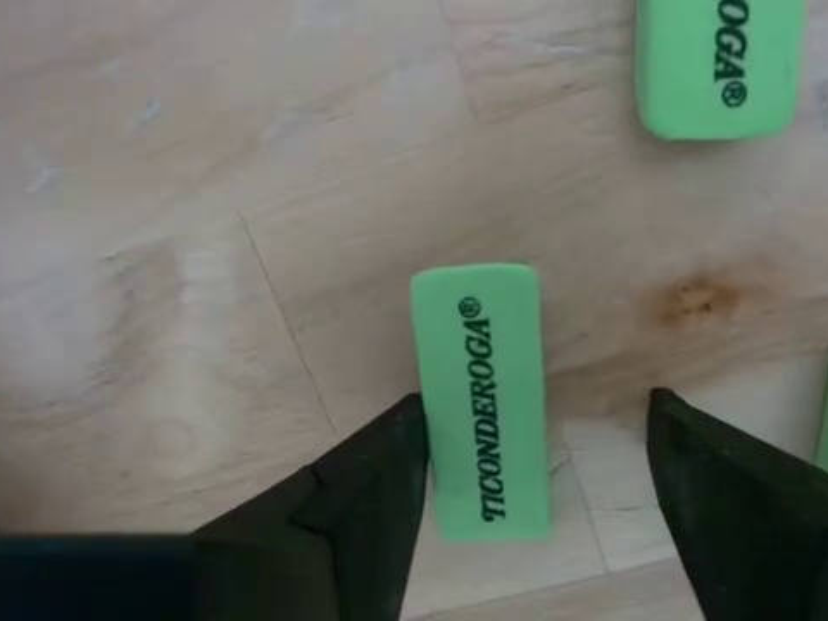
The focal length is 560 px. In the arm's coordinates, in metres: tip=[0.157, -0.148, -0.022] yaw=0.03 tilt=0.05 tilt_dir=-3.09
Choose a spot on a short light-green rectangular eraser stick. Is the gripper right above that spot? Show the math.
Short light-green rectangular eraser stick: at (716, 45)
Where the gripper would land: (534, 415)
Offset right in the picture ≈ 0.023 m
Offset up in the picture ≈ 0.064 m
Picture right, in the arm's axes = (cos(yaw), sin(yaw)) = (cos(0.03), sin(0.03)) = (1.000, 0.030)
Picture up, in the arm's axes = (-sin(yaw), cos(yaw)) = (-0.030, 1.000)
Move = offset right × picture right + offset up × picture up = 0.023 × (1.000, 0.030) + 0.064 × (-0.030, 1.000) = (0.021, 0.065) m
New position = tip + move = (0.157, -0.148) + (0.021, 0.065) = (0.178, -0.083) m
Length of the move = √(0.021² + 0.065²) = 0.068 m
Lined up (within 0.02 m)? 0.068 ≥ 0.02, so no
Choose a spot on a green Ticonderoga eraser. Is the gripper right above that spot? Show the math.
Green Ticonderoga eraser: at (475, 301)
Where the gripper would land: (534, 415)
Offset right in the picture ≈ -0.010 m
Offset up in the picture ≈ 0.026 m
Picture right, in the arm's axes = (cos(yaw), sin(yaw)) = (cos(0.03), sin(0.03)) = (1.000, 0.030)
Picture up, in the arm's axes = (-sin(yaw), cos(yaw)) = (-0.030, 1.000)
Move = offset right × picture right + offset up × picture up = -0.010 × (1.000, 0.030) + 0.026 × (-0.030, 1.000) = (-0.011, 0.026) m
New position = tip + move = (0.157, -0.148) + (-0.011, 0.026) = (0.146, -0.122) m
Length of the move = √((-0.011)² + 0.026²) = 0.028 m
Lined up (within 0.02 m)? 0.028 ≥ 0.02, so no
